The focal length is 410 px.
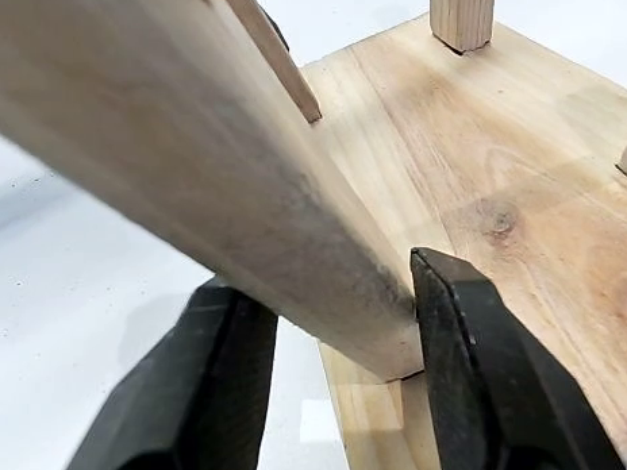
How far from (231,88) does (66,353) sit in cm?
19.1

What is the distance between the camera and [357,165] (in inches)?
7.39

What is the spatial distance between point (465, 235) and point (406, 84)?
112 mm

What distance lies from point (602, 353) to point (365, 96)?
0.554 feet

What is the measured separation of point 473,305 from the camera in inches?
2.64

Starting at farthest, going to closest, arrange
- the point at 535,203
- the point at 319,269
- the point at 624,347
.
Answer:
the point at 535,203 → the point at 624,347 → the point at 319,269

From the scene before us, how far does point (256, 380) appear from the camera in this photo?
0.07 m

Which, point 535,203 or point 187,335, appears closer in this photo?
point 187,335

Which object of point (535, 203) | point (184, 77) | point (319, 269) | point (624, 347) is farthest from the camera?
point (535, 203)

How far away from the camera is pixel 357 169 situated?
186 mm

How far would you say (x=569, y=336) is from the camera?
0.355ft

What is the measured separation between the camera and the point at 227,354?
0.06m

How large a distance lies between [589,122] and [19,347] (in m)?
0.28

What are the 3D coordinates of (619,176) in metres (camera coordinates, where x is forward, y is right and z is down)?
(0.139, 0.107, -0.021)

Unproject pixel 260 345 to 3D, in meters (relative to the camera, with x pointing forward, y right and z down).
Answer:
(0.075, -0.010, 0.020)

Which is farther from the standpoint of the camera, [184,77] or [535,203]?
[535,203]

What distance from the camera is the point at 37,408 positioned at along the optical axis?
0.585 ft

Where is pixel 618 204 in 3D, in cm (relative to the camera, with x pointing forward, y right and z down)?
(13.2, 10.1, -1.0)

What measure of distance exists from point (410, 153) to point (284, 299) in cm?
13.0

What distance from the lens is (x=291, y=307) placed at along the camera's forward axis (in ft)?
0.24

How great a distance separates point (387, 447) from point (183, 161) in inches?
3.72

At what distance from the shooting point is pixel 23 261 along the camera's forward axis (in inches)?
10.32

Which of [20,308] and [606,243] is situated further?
[20,308]
